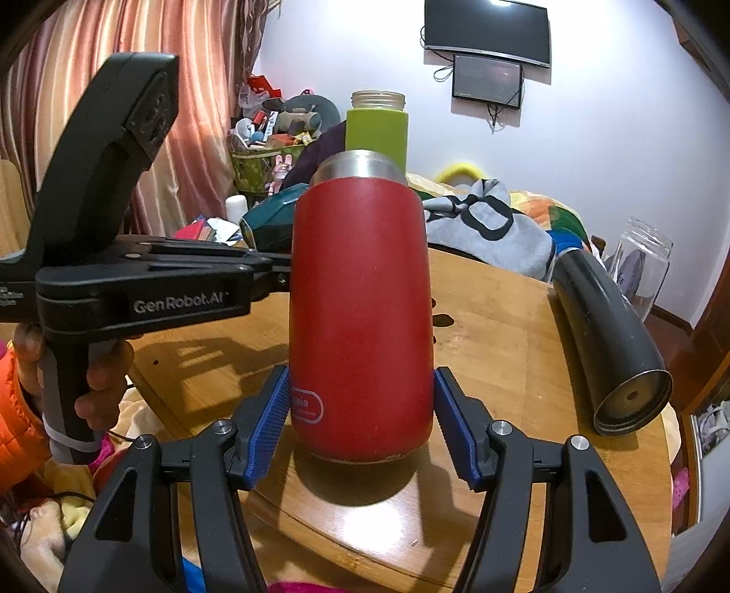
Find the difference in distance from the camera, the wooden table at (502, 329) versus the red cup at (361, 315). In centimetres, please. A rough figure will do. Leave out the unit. 12
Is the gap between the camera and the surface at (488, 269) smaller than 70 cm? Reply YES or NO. YES
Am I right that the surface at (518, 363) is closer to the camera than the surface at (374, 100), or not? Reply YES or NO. YES
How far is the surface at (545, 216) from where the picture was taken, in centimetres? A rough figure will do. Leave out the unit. 71
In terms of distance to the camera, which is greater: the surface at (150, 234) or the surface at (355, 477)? surface at (150, 234)
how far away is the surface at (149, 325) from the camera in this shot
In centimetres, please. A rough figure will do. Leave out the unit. 7
